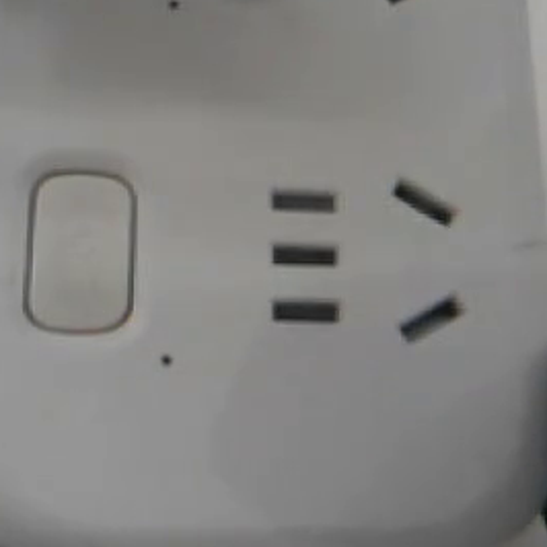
**Question:** Tell me how wide the end switch is.
**Answer:** 0.4 inches

**Question:** Length of the end switch?
**Answer:** 0.7 inches

**Question:** Work out how far the power strip is from the camera's viewpoint.
1: 1.0 inches 2: 4.1 inches 3: 2.0 inches 4: 0.5 inches
**Answer:** 2

